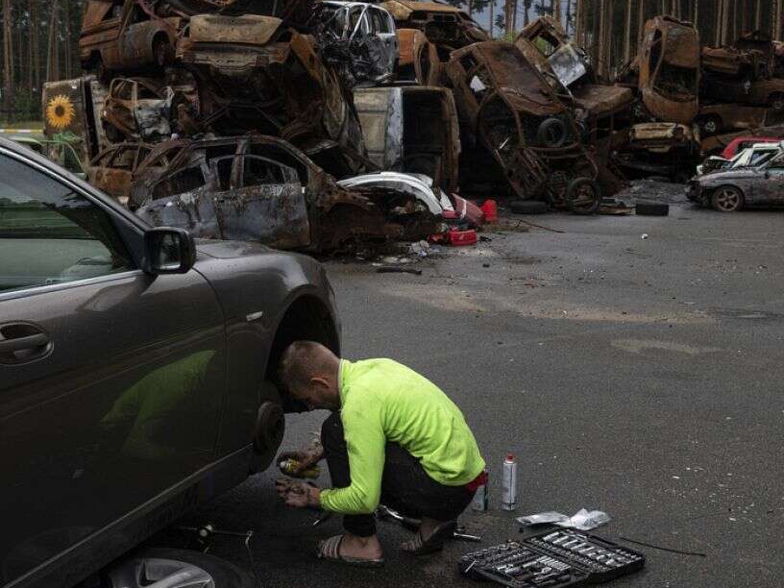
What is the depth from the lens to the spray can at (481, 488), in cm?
457.2
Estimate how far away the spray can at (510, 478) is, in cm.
452.7
